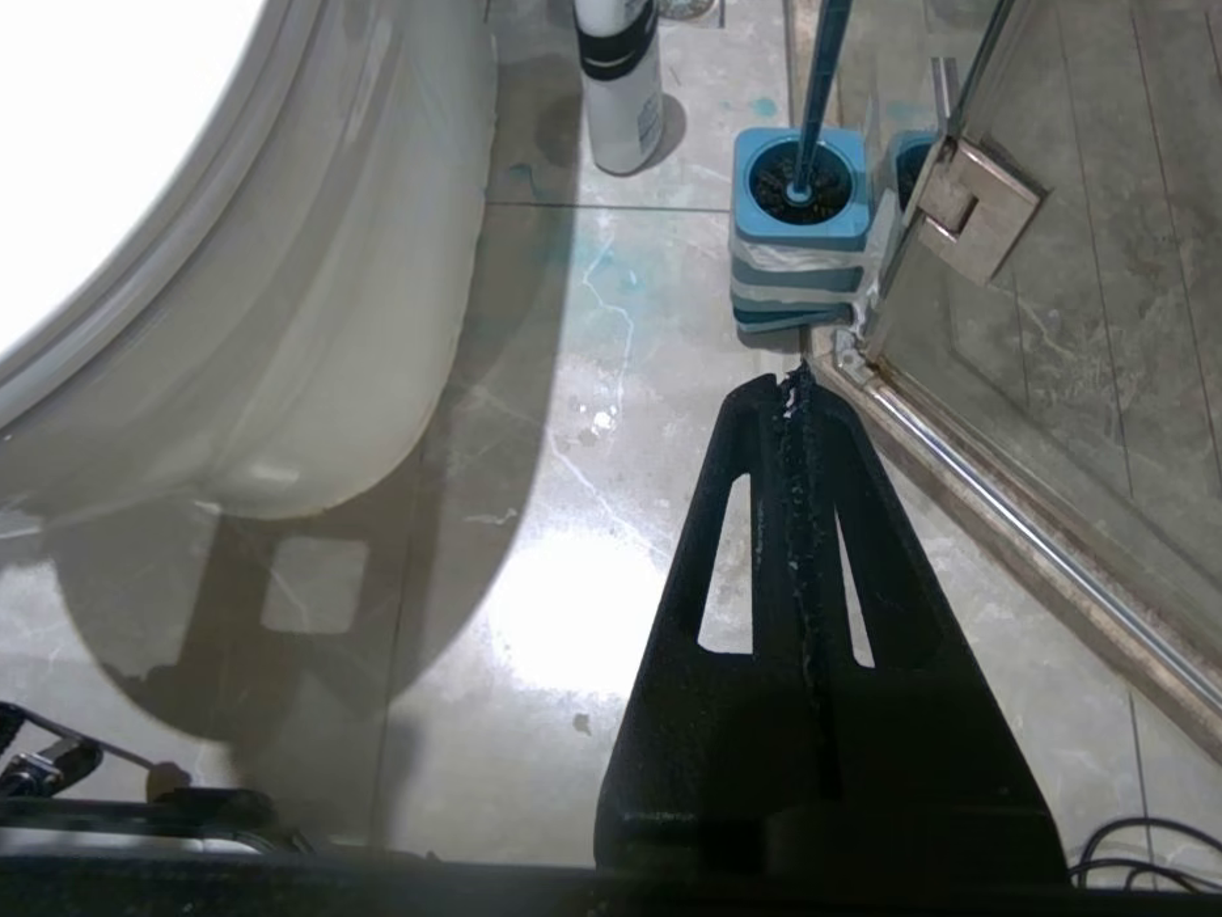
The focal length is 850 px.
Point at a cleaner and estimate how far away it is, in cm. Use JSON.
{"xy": [625, 21], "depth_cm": 65.4}
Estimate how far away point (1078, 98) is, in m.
0.385
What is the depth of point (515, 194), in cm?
83.1
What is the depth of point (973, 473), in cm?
66.9
